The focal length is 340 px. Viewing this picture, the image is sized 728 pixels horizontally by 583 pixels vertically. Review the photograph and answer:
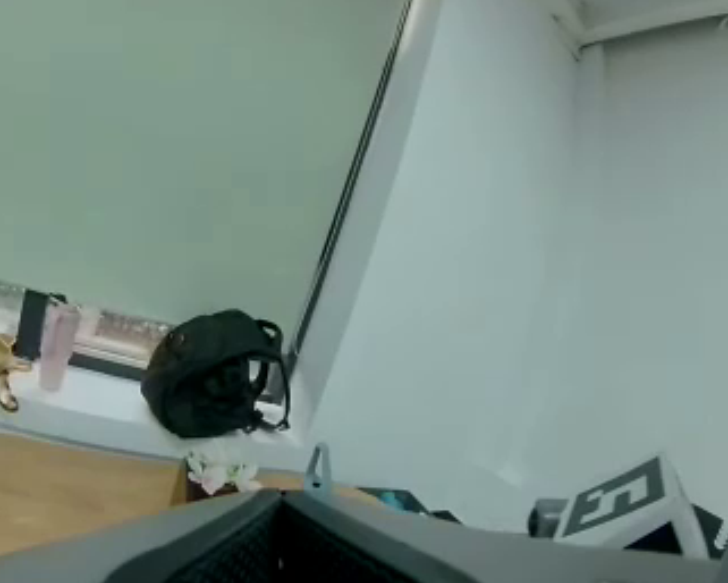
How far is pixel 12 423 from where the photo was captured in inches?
20.49

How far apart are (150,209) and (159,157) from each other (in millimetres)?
162

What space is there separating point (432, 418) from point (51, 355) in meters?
1.326

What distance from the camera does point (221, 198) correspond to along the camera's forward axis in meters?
0.994

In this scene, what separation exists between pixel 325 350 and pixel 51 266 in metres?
0.897

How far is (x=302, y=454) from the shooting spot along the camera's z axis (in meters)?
1.021

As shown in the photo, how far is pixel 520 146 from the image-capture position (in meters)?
1.438

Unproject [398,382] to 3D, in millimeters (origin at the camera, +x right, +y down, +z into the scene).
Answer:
(126, 315, 1197)

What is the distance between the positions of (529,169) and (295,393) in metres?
1.358

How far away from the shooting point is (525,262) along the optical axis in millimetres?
1524

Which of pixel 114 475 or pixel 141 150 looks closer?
pixel 114 475

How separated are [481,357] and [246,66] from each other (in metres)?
1.391

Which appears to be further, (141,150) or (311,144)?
(311,144)

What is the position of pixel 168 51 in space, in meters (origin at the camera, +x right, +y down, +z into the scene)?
(-0.545, -0.766, 0.836)

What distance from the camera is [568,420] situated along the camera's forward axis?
1.401 m

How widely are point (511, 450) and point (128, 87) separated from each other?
2059 mm

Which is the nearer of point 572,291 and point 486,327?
point 486,327

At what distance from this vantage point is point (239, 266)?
3.464ft

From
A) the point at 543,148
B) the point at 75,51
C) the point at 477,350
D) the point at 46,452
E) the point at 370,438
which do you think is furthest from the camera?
the point at 543,148

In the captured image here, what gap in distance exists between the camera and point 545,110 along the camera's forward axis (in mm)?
1540

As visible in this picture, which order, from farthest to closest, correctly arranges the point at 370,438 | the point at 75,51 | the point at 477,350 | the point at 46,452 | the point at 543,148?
the point at 543,148, the point at 477,350, the point at 370,438, the point at 75,51, the point at 46,452

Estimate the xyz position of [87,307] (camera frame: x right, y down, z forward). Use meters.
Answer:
(-0.806, 0.030, 0.796)

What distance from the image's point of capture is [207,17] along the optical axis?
88.3cm
